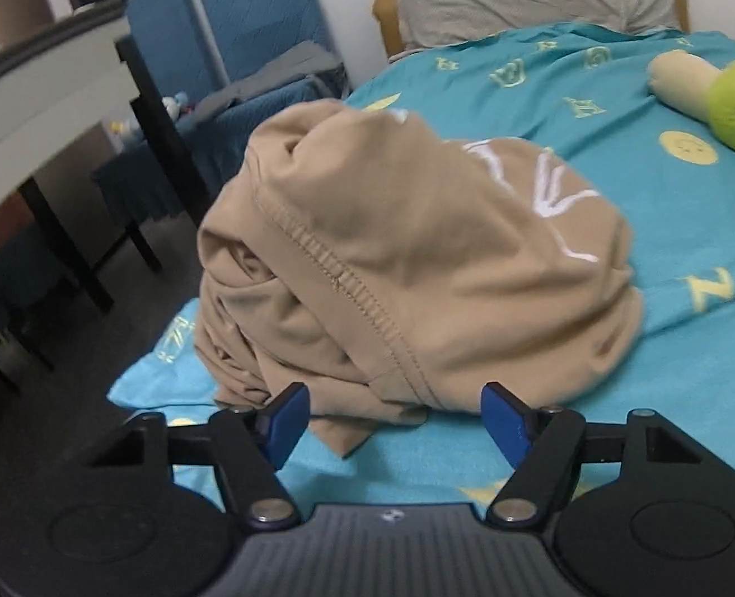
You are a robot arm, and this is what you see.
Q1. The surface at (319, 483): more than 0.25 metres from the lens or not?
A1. No.

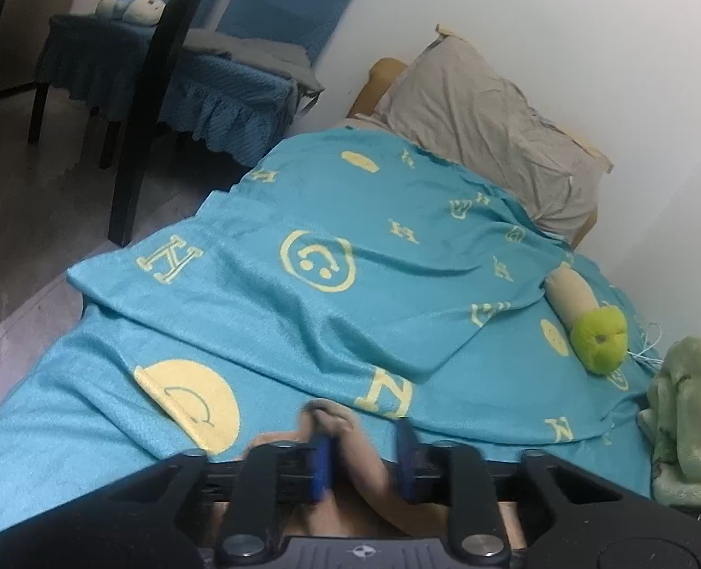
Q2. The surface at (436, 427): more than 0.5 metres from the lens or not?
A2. No.

